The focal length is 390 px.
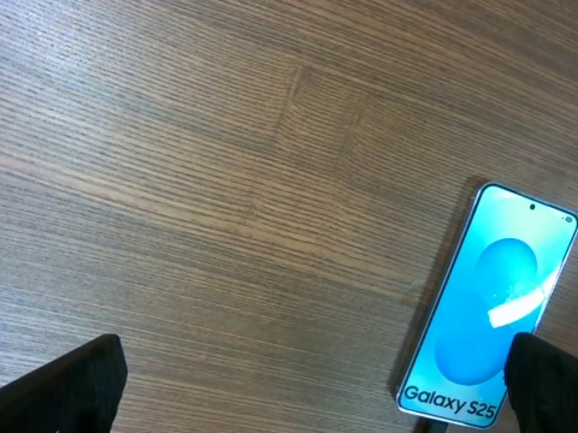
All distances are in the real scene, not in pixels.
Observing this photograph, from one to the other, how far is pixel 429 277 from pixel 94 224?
7.32 inches

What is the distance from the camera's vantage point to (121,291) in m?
0.211

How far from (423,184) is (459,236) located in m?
0.039

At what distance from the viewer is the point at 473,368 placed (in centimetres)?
23.3

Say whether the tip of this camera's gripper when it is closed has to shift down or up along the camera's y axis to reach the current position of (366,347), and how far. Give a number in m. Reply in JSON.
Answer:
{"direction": "down", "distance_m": 0.044}

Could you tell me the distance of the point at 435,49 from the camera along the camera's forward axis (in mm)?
207

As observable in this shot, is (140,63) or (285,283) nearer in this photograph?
(140,63)

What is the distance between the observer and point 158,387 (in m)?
0.220

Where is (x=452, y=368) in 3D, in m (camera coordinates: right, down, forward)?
(0.100, 0.094, 0.232)

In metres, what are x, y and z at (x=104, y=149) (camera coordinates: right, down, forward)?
(-0.091, -0.033, 0.199)

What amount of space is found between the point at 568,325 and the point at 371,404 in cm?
14.1

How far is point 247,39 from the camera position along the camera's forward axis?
0.198 meters

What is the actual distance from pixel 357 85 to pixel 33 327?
211 mm

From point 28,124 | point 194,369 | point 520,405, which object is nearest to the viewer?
point 520,405

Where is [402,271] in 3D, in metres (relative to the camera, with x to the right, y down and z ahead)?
(0.067, 0.032, 0.225)

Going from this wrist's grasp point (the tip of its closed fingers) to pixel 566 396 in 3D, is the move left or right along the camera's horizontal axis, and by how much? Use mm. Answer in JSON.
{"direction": "right", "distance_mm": 47}

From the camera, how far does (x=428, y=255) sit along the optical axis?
22.5cm

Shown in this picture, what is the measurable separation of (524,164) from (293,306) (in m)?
0.161

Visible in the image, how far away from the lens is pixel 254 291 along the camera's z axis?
218 mm

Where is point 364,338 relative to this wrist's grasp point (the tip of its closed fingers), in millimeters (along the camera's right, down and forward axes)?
(39, 38, 134)

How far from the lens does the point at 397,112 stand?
0.691ft

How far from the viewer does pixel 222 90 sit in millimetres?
201

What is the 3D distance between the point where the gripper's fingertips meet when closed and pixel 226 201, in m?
0.128

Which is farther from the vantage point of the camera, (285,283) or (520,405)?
(285,283)

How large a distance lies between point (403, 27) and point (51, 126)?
0.185m

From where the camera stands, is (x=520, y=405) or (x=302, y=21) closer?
(x=520, y=405)

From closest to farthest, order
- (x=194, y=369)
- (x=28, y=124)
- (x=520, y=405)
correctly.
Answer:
(x=520, y=405), (x=28, y=124), (x=194, y=369)
